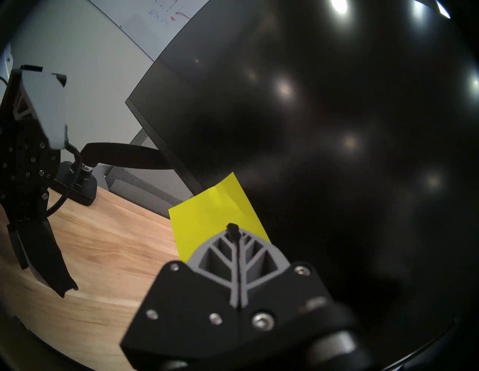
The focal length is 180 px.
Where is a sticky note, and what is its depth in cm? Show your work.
Pixel: (202, 217)
Edges: (176, 246), (251, 206)
Span in the image = sqrt((251 - 176)^2 + (246 - 206)^2) = 85 px
True span ≈ 7.5 cm
Depth = focal length * true span / span in the image = 180 * 7.5 / 85 = 15.9 cm
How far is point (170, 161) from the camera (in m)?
0.227
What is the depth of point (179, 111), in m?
0.253
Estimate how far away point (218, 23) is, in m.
0.292
